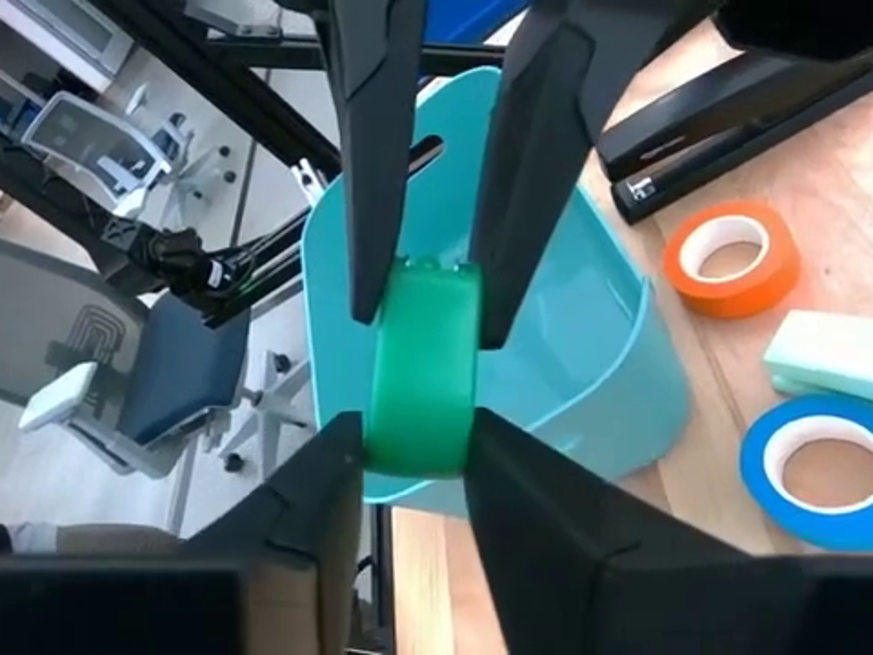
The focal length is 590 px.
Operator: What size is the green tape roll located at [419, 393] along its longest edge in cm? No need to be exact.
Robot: Probably 4 centimeters.
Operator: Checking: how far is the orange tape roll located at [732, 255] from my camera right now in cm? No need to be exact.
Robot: Somewhere near 34 centimeters.
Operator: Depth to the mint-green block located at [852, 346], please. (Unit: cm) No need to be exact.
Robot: That's 24 centimeters.
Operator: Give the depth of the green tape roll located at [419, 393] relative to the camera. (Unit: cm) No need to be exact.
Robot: Maybe 10 centimeters.
